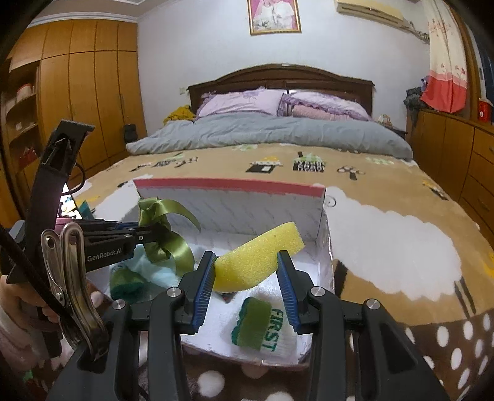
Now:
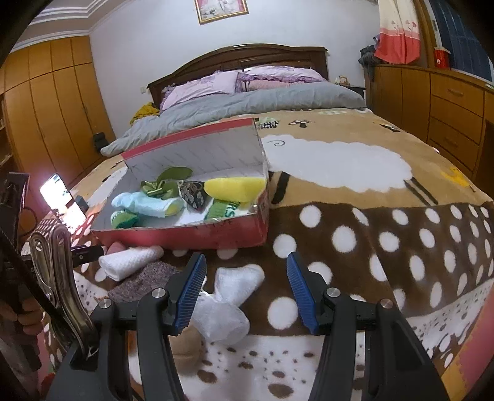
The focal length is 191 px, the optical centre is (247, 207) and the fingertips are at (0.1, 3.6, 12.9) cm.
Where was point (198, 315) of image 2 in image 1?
out of view
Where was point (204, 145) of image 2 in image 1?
[245, 202]
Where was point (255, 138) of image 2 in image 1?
[317, 213]
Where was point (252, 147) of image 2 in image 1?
[308, 220]
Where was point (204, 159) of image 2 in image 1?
[241, 217]
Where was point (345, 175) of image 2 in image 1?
[400, 269]
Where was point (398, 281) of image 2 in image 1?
out of view
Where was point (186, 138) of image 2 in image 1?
[221, 188]
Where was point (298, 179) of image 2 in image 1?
[355, 276]
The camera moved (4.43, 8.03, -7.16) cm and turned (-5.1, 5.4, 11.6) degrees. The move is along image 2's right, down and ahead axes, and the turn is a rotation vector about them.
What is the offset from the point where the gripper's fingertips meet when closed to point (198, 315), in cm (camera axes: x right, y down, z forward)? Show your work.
Same point in image 1: out of view, so can't triangulate
Estimated depth ≈ 13.3 cm
Right of the camera ≈ -4.0 cm
Down from the camera ≈ 8.7 cm
From the fingertips = (right, down, depth) - fingertips = (-4.0, 8.7, 13.3) - (0.1, 3.6, 12.9) = (-4.1, 5.1, 0.4) cm
Between the fingers? no
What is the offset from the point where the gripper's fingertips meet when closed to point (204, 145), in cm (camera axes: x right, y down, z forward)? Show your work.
Same point in image 1: (245, 202)
Lens distortion: too large to triangulate
Estimated depth ≈ 29.7 cm
Right of the camera ≈ -7.1 cm
Down from the camera ≈ -10.2 cm
From the fingertips = (right, down, depth) - fingertips = (-7.1, -10.2, 29.7) - (0.1, 3.6, 12.9) = (-7.2, -13.8, 16.8) cm
Between the fingers? no
